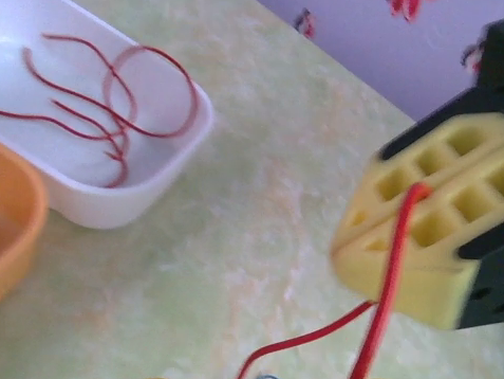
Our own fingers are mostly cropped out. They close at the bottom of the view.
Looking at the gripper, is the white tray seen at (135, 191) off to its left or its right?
Left
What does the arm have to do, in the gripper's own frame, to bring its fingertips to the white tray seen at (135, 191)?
Left by 9.1 cm, down by 3.5 cm and forward by 19.7 cm
